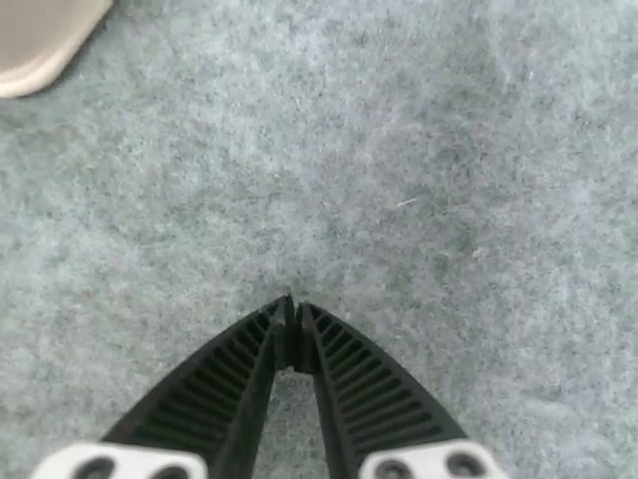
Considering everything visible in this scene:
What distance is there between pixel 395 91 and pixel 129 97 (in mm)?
87

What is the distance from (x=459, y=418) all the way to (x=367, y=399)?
0.076 m

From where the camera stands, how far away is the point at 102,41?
0.140 meters

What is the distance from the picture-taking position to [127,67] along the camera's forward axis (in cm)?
14.1

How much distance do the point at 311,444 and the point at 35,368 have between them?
0.274ft

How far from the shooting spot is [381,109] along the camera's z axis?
0.512 ft

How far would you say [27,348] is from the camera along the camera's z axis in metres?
0.129

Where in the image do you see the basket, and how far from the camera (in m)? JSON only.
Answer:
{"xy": [40, 41], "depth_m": 0.121}

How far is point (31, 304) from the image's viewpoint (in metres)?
0.130

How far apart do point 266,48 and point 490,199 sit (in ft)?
0.306

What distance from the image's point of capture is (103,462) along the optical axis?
7.0 centimetres

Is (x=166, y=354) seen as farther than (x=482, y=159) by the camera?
No

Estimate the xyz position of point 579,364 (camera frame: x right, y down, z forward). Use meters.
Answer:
(0.091, 0.045, 0.163)

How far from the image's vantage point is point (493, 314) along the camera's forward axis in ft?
0.518

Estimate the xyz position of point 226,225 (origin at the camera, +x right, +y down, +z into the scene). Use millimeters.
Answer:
(-32, -5, 142)

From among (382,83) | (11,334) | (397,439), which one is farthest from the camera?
(382,83)

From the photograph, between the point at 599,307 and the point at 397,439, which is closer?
the point at 397,439

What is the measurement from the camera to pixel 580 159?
17.0 cm
